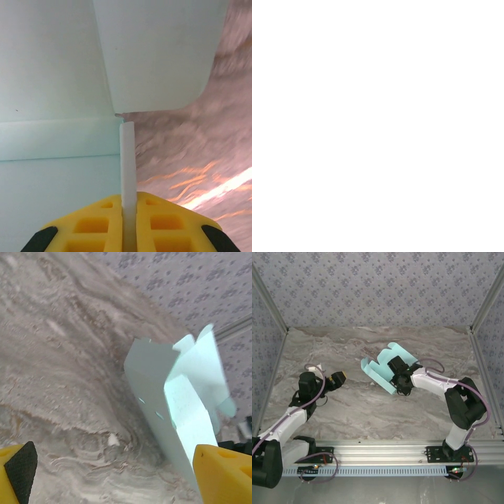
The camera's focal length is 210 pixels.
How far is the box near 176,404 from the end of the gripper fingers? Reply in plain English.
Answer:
From the fingertips, the distance to the box near 176,404 comes to 13.1 centimetres.
